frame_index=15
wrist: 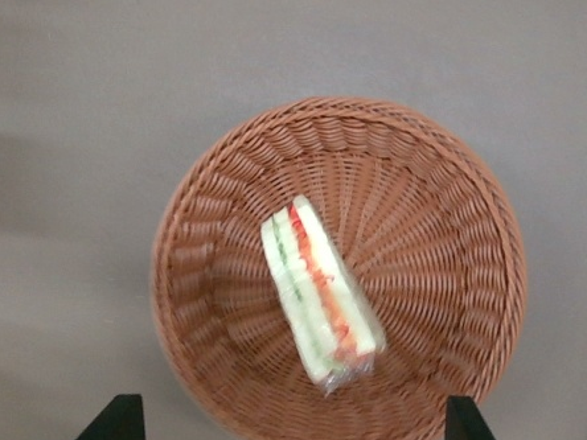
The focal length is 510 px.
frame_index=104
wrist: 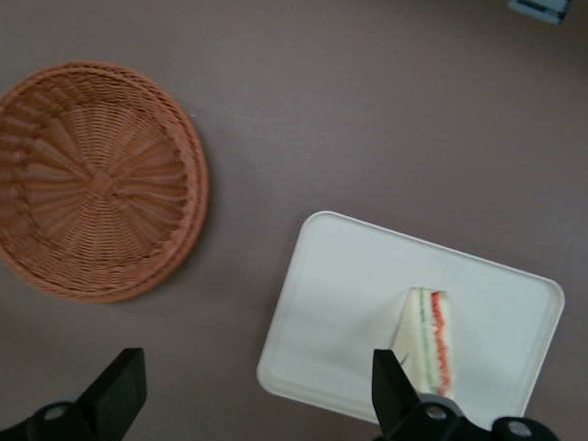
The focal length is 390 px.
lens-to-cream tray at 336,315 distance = 53.3 centimetres.
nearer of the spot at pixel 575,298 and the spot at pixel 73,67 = The spot at pixel 73,67.
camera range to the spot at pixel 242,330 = 53.4 centimetres.
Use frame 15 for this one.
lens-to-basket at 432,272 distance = 42.8 centimetres.
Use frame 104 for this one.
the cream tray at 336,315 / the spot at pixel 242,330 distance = 13.3 centimetres.
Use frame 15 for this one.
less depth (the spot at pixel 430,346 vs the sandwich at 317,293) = The sandwich at 317,293.
